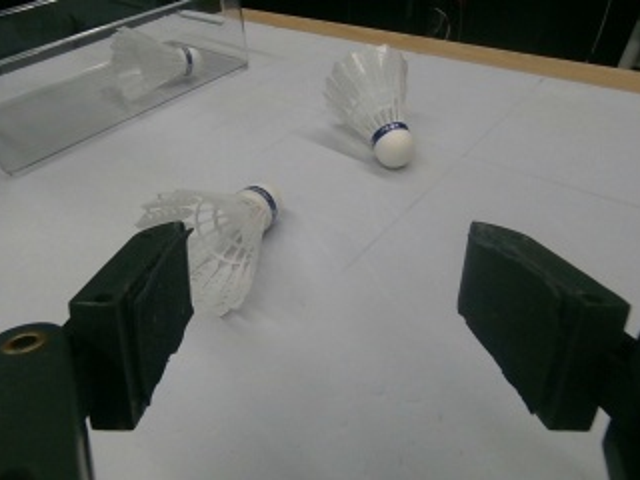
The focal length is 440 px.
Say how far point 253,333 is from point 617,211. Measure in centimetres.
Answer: roughly 25.7 cm
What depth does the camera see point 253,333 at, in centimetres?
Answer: roughly 23.9 cm
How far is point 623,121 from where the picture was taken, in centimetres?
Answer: roughly 39.4 cm
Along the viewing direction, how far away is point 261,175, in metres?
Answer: roughly 0.351 m
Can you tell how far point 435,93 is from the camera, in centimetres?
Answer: roughly 44.8 cm
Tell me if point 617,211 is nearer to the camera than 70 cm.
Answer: yep
